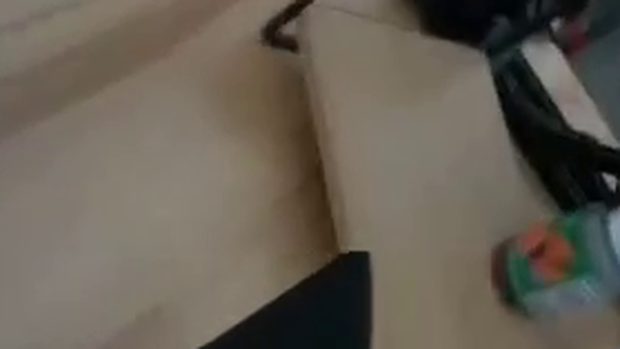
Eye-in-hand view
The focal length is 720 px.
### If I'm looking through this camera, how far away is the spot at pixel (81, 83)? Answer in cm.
42.2 centimetres

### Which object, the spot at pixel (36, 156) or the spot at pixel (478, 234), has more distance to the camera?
the spot at pixel (478, 234)

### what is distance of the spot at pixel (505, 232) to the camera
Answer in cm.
53.2 centimetres

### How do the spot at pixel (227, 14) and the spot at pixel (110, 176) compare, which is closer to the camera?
the spot at pixel (110, 176)

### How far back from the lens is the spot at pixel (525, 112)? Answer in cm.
64.6 centimetres

